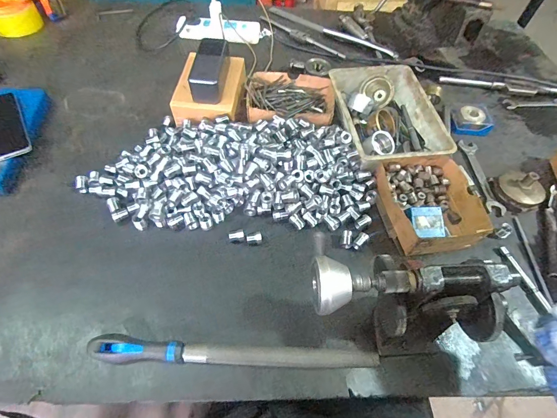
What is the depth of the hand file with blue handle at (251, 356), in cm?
39.4
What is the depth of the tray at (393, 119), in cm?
61.3
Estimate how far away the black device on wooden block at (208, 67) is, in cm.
60.1
